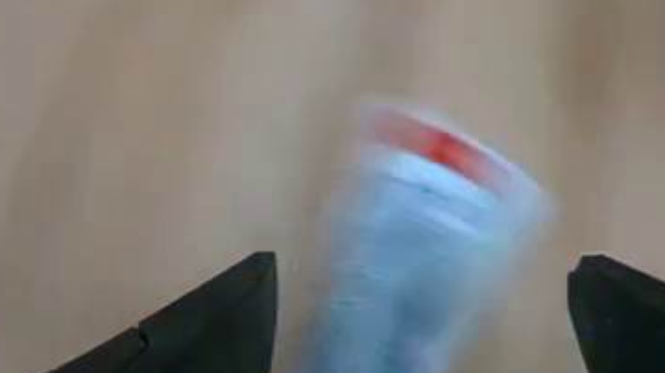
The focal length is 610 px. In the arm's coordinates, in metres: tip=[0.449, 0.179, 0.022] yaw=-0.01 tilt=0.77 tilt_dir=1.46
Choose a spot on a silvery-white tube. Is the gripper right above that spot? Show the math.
Silvery-white tube: at (394, 307)
Going straight down, the gripper lands at: (413, 289)
Gap right in the picture: about -0.004 m
Gap up in the picture: about -0.004 m
Picture right, in the arm's axes = (cos(yaw), sin(yaw)) = (cos(-0.01), sin(-0.01)) = (1.000, -0.010)
Picture up, in the arm's axes = (-sin(yaw), cos(yaw)) = (0.010, 1.000)
Move = gap right * picture right + gap up * picture up = -0.004 * (1.000, -0.010) + (-0.004) * (0.010, 1.000) = (-0.004, -0.004) m
Target = tip + move = (0.449, 0.179) + (-0.004, -0.004) = (0.445, 0.175) m
Length of the move = sqrt((-0.004)^2 + (-0.004)^2) = 0.006 m
Lined up (within 0.02 m)? 0.006 < 0.02, so yes
